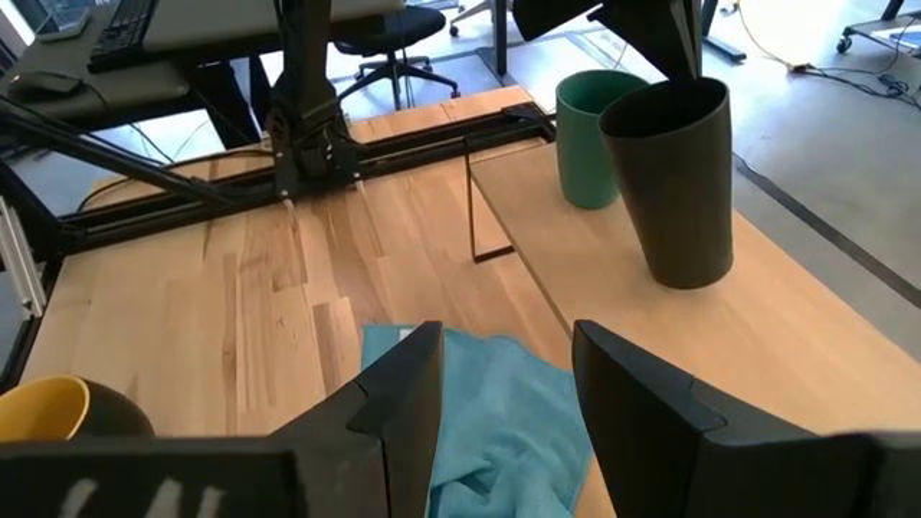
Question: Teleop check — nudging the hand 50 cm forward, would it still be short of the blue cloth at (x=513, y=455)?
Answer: no

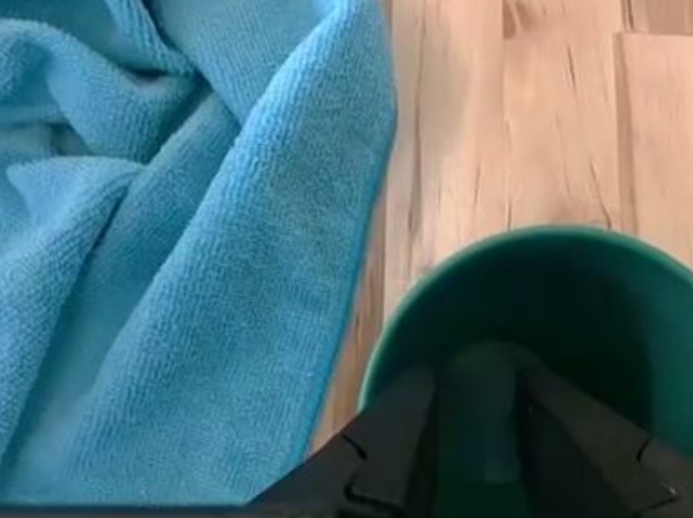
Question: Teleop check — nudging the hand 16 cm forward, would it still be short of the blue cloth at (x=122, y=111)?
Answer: no

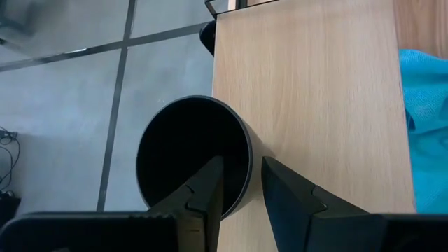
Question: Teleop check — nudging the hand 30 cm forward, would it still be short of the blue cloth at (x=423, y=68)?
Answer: no

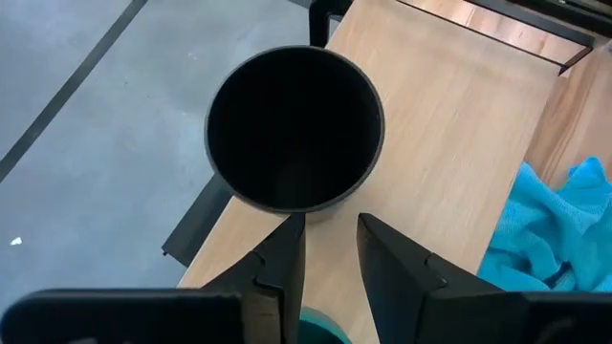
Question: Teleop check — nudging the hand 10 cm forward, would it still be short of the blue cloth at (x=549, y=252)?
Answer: yes

